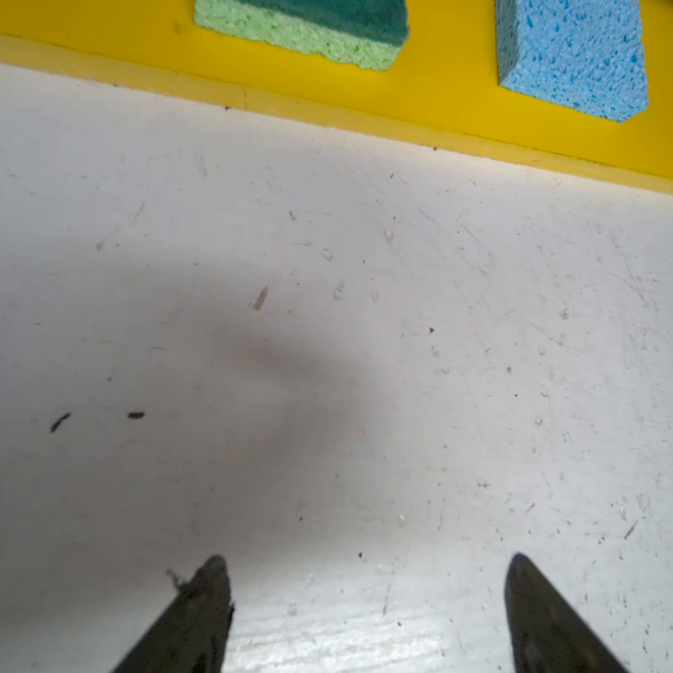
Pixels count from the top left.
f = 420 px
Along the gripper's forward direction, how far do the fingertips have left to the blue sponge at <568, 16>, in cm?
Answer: 16.1 centimeters
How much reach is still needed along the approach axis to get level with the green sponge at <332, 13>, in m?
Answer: 0.106 meters
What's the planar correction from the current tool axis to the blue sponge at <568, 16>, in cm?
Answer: right by 9.2 centimeters, up by 12.2 centimeters
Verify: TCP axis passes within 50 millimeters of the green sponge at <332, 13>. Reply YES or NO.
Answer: NO
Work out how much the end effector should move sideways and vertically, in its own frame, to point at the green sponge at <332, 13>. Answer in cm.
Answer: left by 0.9 centimeters, up by 11.4 centimeters
